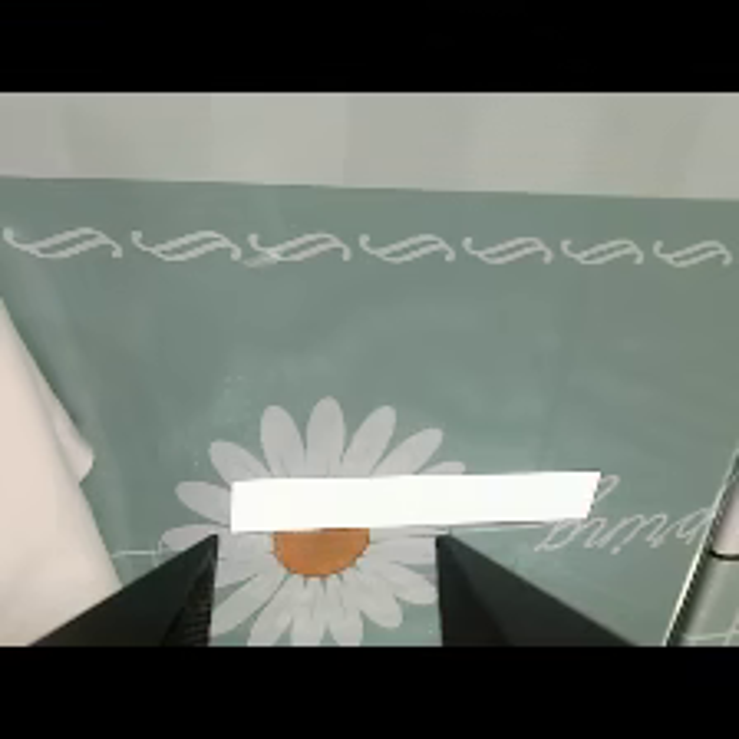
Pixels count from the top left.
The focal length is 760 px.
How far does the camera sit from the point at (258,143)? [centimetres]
About 22.5 cm.
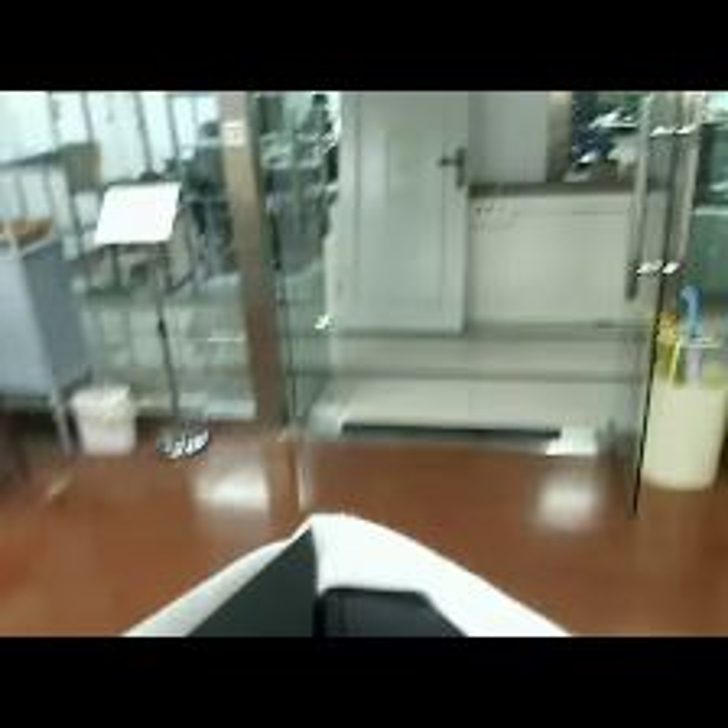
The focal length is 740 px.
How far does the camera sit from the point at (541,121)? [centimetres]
About 149.6 cm.
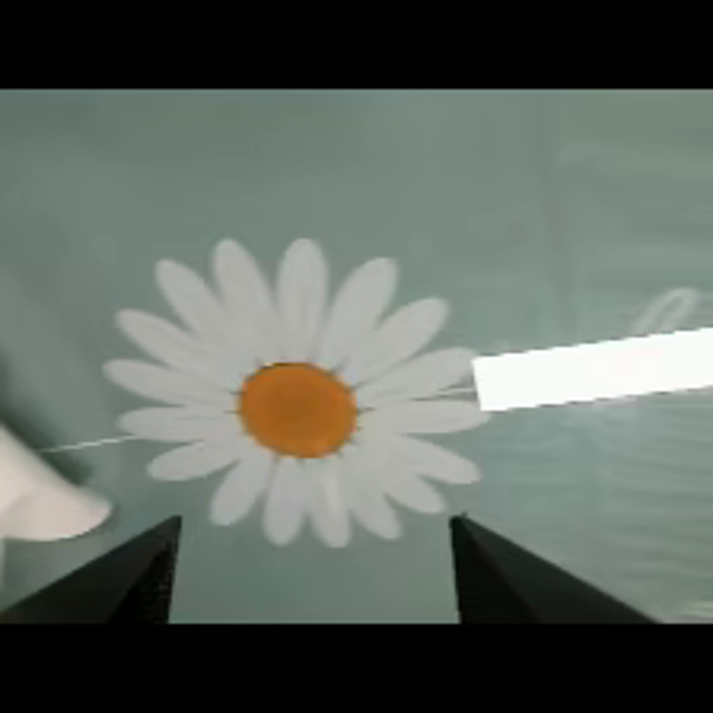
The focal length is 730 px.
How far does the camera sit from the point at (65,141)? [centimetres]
About 19.6 cm.
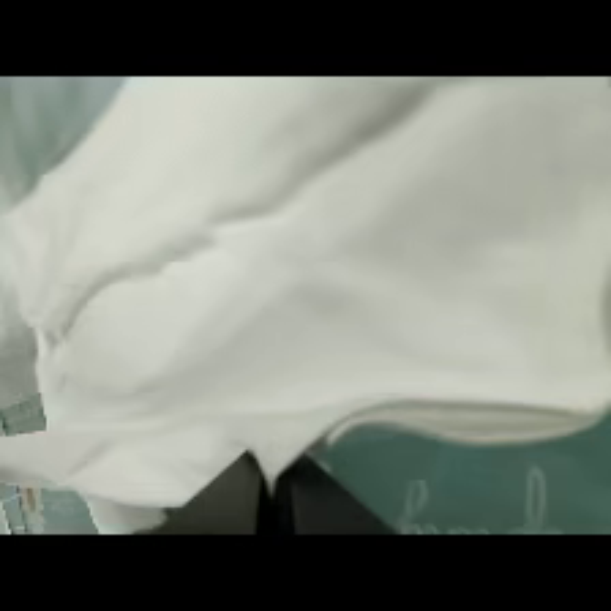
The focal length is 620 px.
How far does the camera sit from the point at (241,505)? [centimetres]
About 14.5 cm.
